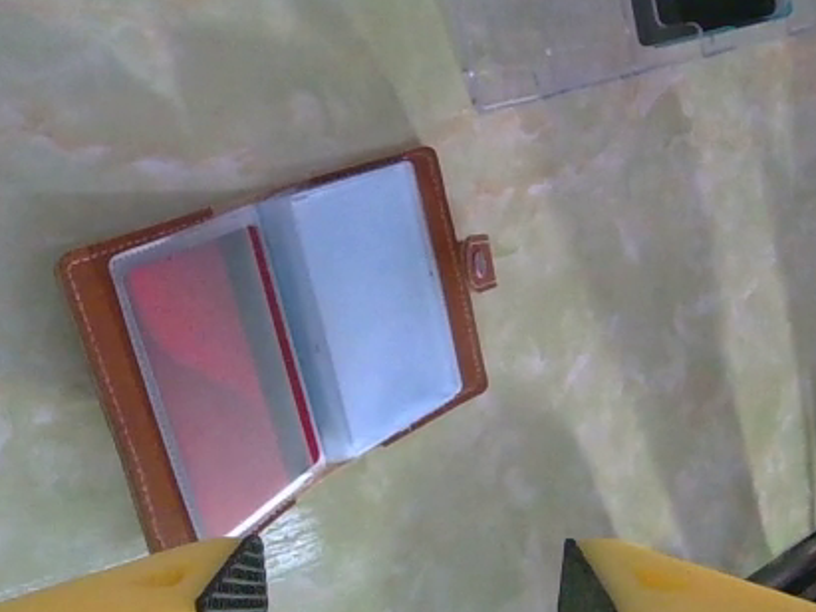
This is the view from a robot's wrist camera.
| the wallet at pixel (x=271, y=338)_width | 10 cm |
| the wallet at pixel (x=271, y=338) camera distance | 26 cm |
